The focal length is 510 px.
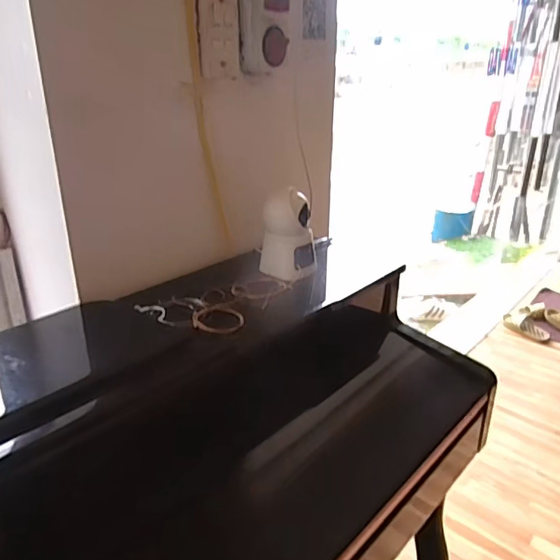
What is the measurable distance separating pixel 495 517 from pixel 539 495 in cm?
19.8

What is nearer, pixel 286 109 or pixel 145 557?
pixel 145 557

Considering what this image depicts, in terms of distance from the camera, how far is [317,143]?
976 millimetres

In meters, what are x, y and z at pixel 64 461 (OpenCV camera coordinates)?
(-0.206, 0.174, 0.491)

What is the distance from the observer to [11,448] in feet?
1.48

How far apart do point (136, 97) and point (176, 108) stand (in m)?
0.06

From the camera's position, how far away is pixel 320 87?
0.94 meters

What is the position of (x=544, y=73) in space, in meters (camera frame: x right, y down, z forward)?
(1.021, -0.796, 1.938)

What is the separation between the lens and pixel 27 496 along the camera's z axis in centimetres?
46.4

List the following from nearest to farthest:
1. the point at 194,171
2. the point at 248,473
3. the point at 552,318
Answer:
1. the point at 248,473
2. the point at 194,171
3. the point at 552,318

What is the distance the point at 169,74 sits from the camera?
0.70 meters

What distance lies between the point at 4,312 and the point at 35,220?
17.7cm

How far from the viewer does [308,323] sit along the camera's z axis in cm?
74.0

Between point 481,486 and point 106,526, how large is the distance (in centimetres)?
139.0

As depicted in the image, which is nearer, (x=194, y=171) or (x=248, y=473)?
(x=248, y=473)

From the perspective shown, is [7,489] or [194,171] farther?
[194,171]

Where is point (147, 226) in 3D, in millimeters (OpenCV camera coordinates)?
(-193, -79, 743)

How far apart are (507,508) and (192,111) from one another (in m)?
1.45

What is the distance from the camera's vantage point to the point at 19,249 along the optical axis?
793mm

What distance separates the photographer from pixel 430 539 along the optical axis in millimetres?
952

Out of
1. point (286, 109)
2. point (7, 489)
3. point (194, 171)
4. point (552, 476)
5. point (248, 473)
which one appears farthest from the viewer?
point (552, 476)

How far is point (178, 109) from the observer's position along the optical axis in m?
0.73

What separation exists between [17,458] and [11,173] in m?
0.45
